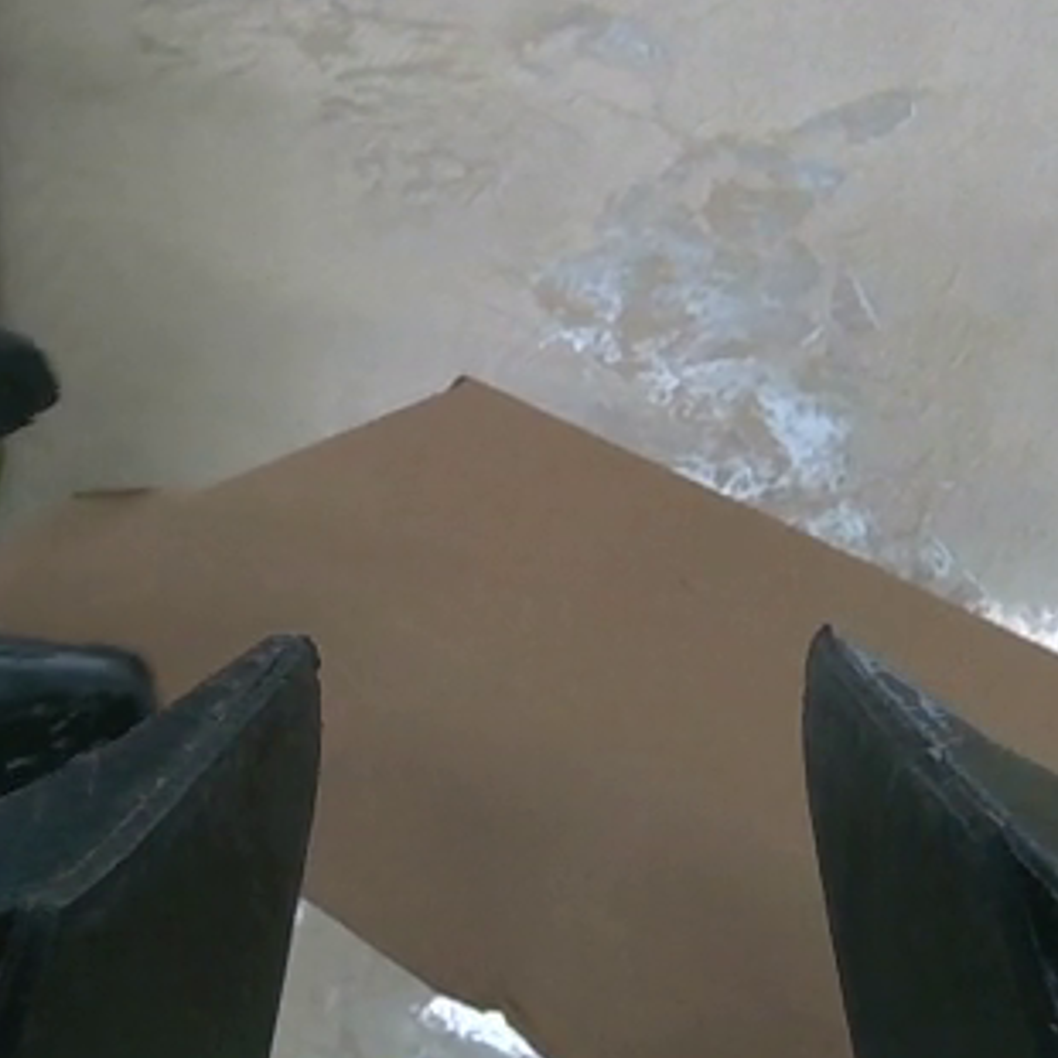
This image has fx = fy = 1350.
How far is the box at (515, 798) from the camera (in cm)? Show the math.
Real size ≈ 14.3 cm
Edge pixels: (407, 966), (711, 496)
Size in pixels = √((711 - 407)² + (966 - 496)²) = 560 px
Distance from the camera = focal length × real size / size in pixels = 1350 × 14.3 / 560 = 34.5 cm
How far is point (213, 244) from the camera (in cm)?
42.8
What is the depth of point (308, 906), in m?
0.363
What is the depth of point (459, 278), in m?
0.394
